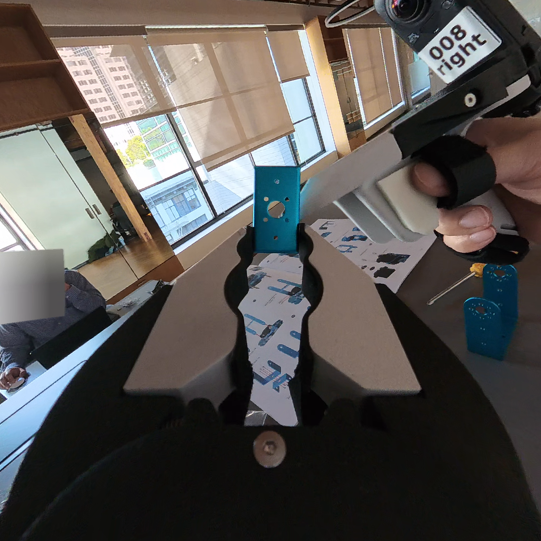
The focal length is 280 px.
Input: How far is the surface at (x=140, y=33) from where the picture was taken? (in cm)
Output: 305
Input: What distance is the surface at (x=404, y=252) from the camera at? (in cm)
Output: 42
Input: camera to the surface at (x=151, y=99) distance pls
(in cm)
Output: 330
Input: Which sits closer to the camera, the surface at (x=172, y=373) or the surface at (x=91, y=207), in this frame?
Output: surface at (x=172, y=373)
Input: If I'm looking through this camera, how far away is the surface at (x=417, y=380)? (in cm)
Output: 7
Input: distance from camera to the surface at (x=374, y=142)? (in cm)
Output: 13
